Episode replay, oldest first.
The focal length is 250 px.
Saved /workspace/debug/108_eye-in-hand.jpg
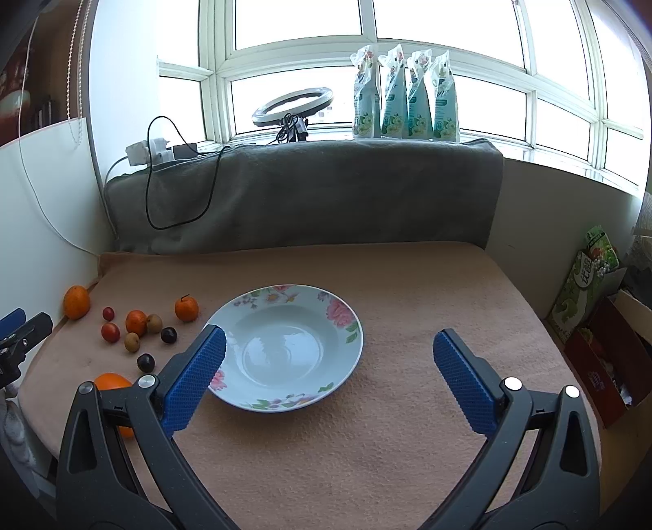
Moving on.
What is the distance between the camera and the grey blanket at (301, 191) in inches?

15.1 inches.

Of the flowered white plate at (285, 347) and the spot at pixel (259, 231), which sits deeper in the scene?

The spot at pixel (259, 231).

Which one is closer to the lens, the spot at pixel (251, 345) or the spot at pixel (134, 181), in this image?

The spot at pixel (251, 345).

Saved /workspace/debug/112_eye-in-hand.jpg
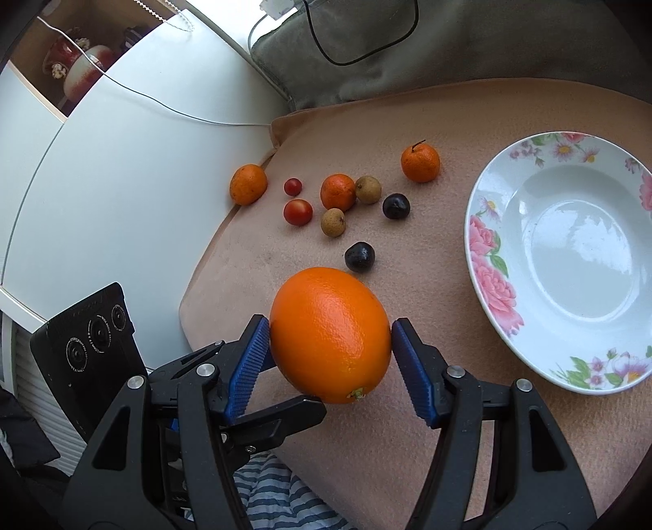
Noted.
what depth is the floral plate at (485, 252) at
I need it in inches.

4.9 inches.

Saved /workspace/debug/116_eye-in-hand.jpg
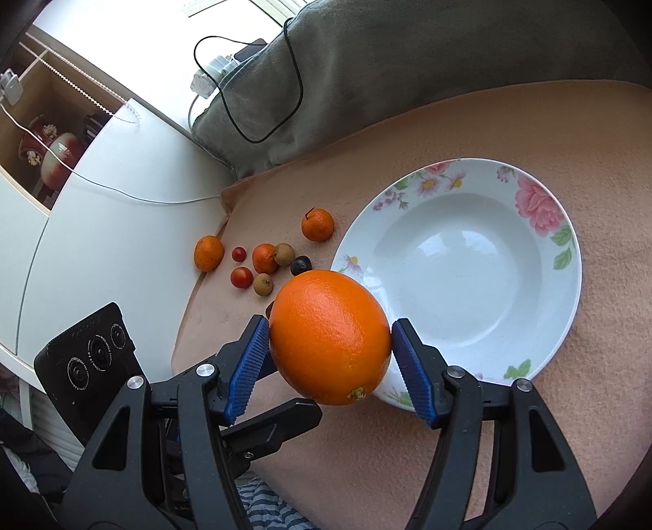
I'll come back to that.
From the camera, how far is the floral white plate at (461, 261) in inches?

6.3 inches.

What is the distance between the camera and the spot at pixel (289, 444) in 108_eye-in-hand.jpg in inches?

6.7 inches.

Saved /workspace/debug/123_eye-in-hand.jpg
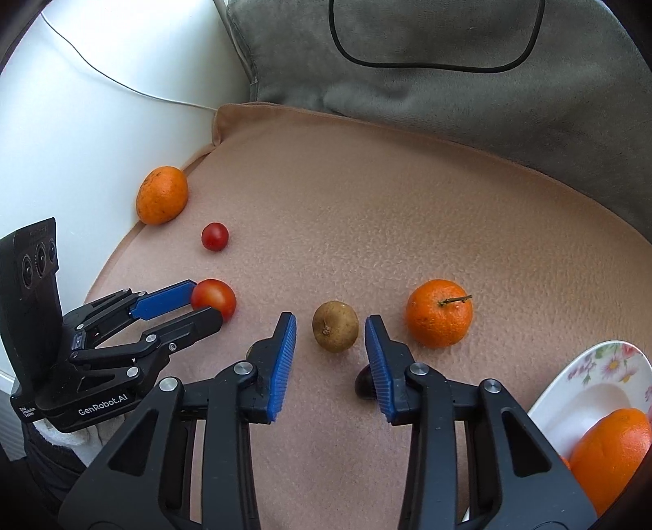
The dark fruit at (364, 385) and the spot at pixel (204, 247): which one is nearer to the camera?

The dark fruit at (364, 385).

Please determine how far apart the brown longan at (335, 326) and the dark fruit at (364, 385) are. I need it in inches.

1.4 inches.

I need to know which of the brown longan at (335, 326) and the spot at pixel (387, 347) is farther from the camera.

The brown longan at (335, 326).

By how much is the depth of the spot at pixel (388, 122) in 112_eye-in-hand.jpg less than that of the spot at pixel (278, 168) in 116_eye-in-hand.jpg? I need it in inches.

6.4 inches.

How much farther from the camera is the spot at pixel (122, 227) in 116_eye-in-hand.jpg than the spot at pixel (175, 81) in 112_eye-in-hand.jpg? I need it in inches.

2.9 inches.

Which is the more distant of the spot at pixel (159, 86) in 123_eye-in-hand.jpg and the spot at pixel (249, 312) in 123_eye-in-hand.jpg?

The spot at pixel (159, 86) in 123_eye-in-hand.jpg.

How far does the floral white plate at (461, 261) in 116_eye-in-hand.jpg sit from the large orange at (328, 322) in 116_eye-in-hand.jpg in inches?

4.4 inches.

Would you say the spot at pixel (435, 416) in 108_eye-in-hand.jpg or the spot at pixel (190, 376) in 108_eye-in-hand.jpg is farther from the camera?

The spot at pixel (435, 416) in 108_eye-in-hand.jpg.

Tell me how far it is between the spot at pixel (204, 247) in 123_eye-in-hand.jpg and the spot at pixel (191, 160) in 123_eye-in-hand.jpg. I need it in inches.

6.6 inches.

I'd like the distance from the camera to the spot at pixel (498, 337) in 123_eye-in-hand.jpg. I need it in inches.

4.7 inches.

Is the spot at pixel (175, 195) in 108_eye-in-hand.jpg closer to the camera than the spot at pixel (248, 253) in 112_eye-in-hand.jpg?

No.

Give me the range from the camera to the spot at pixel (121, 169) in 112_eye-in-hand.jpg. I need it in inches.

11.0 inches.

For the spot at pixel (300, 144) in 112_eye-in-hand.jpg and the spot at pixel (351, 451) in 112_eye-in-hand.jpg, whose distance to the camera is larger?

The spot at pixel (300, 144) in 112_eye-in-hand.jpg.

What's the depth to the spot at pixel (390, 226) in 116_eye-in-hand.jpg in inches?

8.0 inches.

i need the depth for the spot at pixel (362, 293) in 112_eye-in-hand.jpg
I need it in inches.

4.8 inches.

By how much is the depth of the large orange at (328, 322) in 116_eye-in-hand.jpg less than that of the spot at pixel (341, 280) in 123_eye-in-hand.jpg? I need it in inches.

2.3 inches.

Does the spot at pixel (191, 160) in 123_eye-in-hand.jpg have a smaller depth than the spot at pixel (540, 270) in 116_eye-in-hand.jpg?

No.

